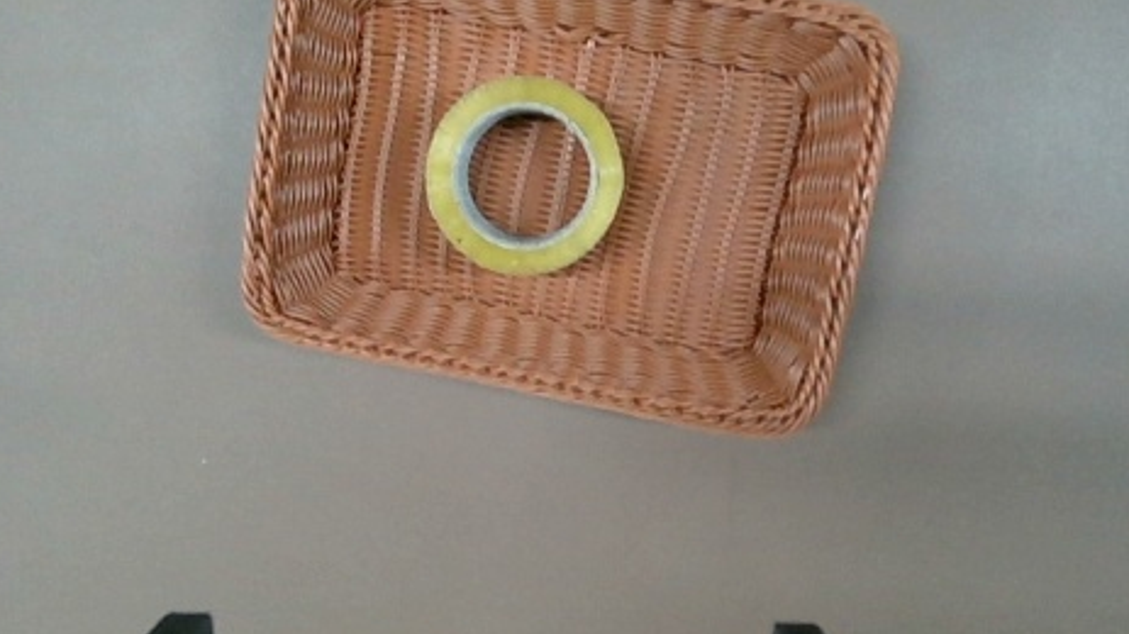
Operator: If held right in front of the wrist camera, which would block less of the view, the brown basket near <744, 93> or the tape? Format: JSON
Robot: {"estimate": "the tape"}
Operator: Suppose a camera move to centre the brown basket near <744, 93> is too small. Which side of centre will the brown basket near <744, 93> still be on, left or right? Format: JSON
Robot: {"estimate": "right"}
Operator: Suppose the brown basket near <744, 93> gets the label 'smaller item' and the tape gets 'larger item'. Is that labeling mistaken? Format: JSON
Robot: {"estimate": "yes"}
